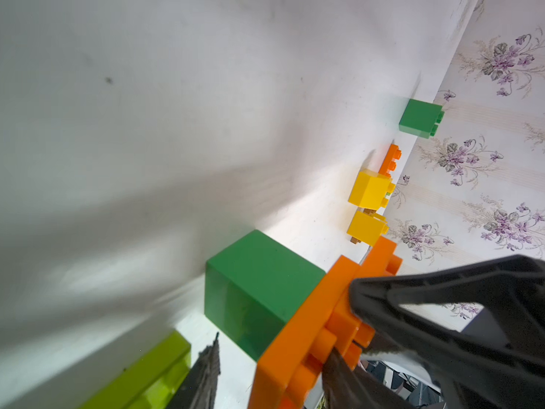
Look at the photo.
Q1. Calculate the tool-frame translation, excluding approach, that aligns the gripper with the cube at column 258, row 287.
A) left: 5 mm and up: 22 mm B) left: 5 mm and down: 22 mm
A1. A

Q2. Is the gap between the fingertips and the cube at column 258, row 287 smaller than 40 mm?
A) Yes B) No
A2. A

